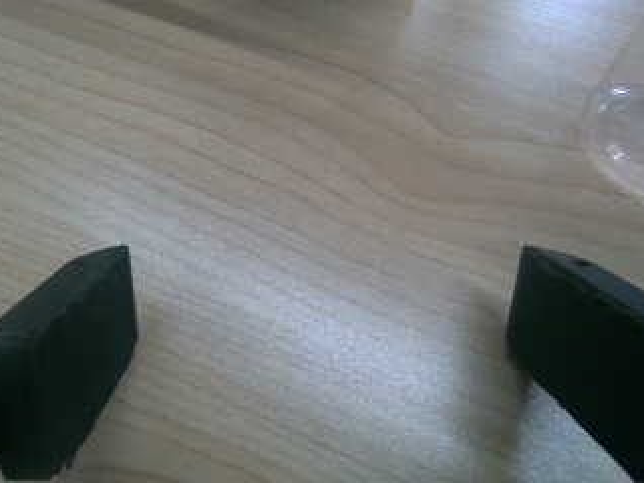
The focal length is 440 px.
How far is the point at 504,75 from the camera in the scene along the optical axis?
14.5cm

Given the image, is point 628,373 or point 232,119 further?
point 232,119

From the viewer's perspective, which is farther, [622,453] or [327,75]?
[327,75]

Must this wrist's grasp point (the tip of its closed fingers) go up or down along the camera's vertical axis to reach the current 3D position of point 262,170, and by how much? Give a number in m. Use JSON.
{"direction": "up", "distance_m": 0.026}

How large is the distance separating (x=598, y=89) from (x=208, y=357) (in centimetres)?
14.0

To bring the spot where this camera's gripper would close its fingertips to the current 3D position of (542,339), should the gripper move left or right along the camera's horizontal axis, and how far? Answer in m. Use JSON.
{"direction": "right", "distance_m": 0.041}

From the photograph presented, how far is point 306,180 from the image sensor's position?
121 millimetres

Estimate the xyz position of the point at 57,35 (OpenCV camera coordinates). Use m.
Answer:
(-0.092, -0.072, 0.143)

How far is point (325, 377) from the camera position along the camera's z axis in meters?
0.097

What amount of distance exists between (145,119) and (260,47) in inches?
1.83

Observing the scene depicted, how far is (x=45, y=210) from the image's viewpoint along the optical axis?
0.111m

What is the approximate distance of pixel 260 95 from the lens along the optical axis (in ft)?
0.443

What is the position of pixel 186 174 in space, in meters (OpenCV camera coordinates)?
(-0.038, -0.019, 0.120)

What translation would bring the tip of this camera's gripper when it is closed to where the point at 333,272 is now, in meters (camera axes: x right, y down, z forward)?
(0.004, 0.001, -0.004)

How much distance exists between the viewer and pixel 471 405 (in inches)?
3.82

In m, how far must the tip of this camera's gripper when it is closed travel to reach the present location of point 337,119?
0.048

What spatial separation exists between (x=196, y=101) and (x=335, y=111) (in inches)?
1.69

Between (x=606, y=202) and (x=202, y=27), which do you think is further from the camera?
(x=202, y=27)

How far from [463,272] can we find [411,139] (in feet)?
0.141

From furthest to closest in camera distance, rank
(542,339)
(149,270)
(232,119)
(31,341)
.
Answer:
(232,119)
(149,270)
(542,339)
(31,341)

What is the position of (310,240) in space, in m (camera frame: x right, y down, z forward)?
(-0.003, 0.000, 0.113)

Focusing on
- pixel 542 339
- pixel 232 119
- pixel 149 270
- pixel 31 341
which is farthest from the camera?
pixel 232 119

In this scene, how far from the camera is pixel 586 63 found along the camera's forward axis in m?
0.150

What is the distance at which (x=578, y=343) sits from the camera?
7.5cm

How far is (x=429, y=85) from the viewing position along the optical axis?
0.463ft

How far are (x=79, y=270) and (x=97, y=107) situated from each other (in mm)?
78
